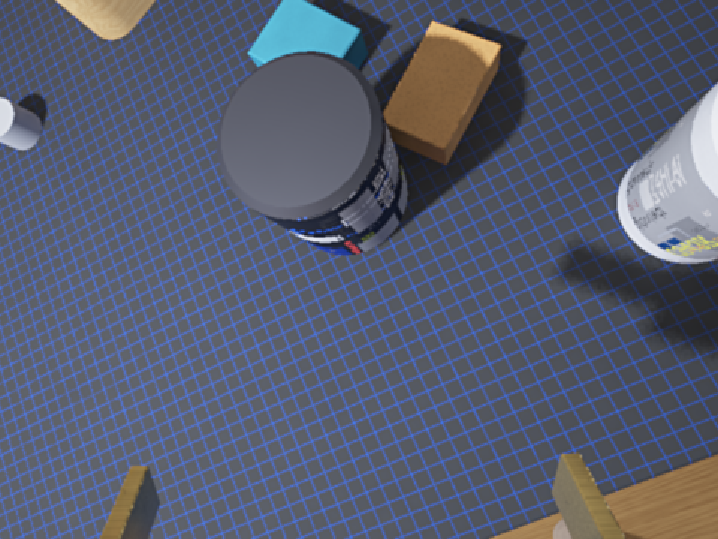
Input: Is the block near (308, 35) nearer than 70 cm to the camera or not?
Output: yes
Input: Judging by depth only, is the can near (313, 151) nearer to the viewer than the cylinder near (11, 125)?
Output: yes
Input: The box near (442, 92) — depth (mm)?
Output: about 282 mm
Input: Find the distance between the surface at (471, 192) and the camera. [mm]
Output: about 300 mm
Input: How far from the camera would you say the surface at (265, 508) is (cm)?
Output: about 30.1 cm
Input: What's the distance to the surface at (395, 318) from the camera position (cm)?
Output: about 30.0 cm
